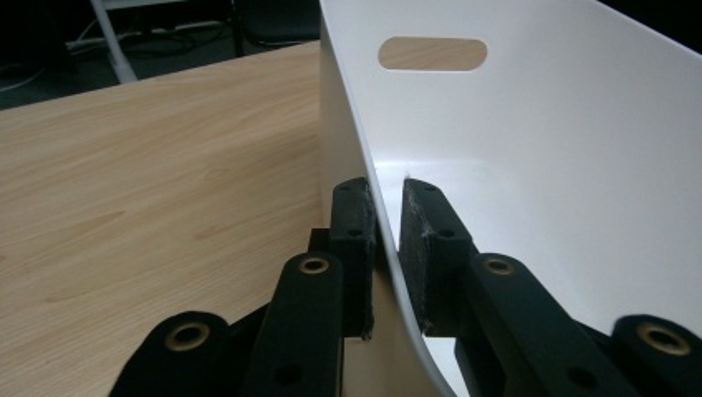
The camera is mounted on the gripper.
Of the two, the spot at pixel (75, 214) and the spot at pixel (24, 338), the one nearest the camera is the spot at pixel (24, 338).
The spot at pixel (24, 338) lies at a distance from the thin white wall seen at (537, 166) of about 14 in.
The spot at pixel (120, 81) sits 59 in from the camera.
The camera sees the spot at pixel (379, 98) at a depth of 11 in.
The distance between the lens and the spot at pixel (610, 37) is 9 in.
